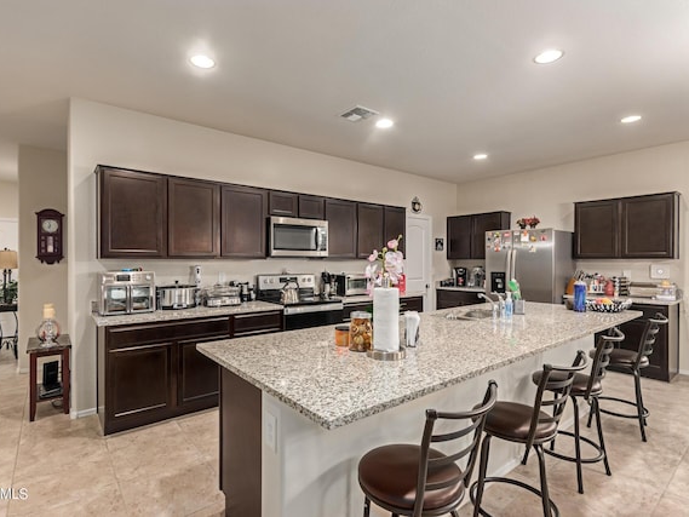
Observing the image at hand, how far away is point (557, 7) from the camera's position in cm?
219

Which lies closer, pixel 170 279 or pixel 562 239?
pixel 170 279

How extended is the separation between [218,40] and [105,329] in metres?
2.27

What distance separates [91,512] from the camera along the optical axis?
2.06m

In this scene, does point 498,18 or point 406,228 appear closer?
point 498,18

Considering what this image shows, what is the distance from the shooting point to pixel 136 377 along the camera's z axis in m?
3.03

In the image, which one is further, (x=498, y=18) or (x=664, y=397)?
(x=664, y=397)

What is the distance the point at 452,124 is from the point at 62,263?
494 cm

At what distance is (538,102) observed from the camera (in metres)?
3.50

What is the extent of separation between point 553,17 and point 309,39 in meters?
1.46

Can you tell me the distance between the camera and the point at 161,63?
273 centimetres

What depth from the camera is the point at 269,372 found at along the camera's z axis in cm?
155

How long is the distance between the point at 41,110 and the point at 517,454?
4984mm

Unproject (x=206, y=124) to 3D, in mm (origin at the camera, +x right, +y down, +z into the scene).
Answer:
(-1458, -1416, 3976)

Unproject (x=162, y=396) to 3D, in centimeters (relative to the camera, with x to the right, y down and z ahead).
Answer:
(-154, 117, 317)

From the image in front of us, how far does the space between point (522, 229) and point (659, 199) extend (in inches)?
59.6

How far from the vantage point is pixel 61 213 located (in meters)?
4.66

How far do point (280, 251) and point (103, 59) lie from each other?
2373 mm

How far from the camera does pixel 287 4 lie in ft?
7.00

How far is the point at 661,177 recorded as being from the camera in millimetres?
4905

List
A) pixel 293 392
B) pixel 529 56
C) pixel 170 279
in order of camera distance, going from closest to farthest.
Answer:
pixel 293 392 < pixel 529 56 < pixel 170 279

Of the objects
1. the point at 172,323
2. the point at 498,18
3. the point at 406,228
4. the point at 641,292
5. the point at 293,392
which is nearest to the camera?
the point at 293,392

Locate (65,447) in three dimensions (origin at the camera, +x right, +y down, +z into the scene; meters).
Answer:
(-2.07, 1.40, 2.76)
